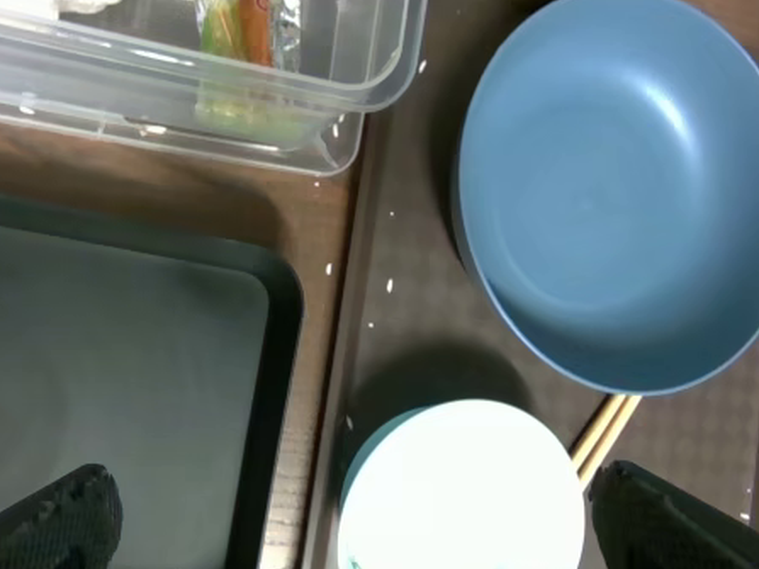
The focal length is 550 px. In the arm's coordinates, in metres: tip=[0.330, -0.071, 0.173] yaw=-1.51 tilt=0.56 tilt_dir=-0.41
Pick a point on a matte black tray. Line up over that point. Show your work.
Matte black tray: at (44, 338)
Spot straight below the gripper: (248, 380)
Gap right in the picture: about -0.090 m
Gap up in the picture: about 0.021 m
Picture right, in the arm's axes = (cos(yaw), sin(yaw)) = (cos(-1.51), sin(-1.51)) = (0.061, -0.998)
Picture up, in the arm's axes = (-sin(yaw), cos(yaw)) = (0.998, 0.061)
Move = gap right * picture right + gap up * picture up = -0.090 * (0.061, -0.998) + 0.021 * (0.998, 0.061) = (0.015, 0.091) m
Goal = tip + move = (0.330, -0.071) + (0.015, 0.091) = (0.345, 0.020) m
Length of the move = sqrt(0.015^2 + 0.091^2) = 0.092 m
Lined up already (within 0.02 m)? 0.092 >= 0.02, so no
